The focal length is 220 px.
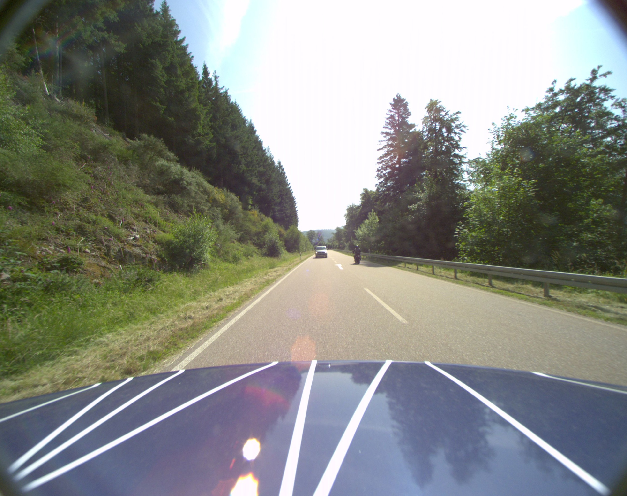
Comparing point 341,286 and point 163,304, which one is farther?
point 341,286

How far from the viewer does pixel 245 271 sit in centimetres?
1380

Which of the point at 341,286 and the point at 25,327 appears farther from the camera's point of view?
the point at 341,286

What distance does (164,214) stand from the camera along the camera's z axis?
1509 centimetres

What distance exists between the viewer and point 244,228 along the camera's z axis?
1067 inches

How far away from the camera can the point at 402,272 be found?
14.1 m

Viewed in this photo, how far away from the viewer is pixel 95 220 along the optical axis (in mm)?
9373

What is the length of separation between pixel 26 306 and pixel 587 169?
961 inches

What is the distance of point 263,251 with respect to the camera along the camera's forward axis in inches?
1205

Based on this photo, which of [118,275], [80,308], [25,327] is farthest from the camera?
[118,275]

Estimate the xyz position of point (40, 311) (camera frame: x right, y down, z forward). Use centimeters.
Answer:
(-552, 123, 442)

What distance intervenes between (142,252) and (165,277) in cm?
153

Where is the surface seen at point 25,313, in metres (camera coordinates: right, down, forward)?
(-5.60, 1.22, 4.26)

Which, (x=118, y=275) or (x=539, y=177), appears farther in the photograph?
(x=539, y=177)

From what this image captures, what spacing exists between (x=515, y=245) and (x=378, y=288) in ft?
25.9

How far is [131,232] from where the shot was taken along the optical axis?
433 inches

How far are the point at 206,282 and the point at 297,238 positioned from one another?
36806 millimetres

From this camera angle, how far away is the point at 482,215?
12823 mm

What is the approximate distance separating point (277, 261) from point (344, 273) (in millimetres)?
11393

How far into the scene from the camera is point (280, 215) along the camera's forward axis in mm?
74037

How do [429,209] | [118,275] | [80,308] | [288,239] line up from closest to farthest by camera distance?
[80,308] → [118,275] → [429,209] → [288,239]

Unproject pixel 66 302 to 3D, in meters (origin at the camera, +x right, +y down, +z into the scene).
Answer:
(-5.96, 1.25, 5.27)

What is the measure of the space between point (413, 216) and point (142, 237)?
2658cm
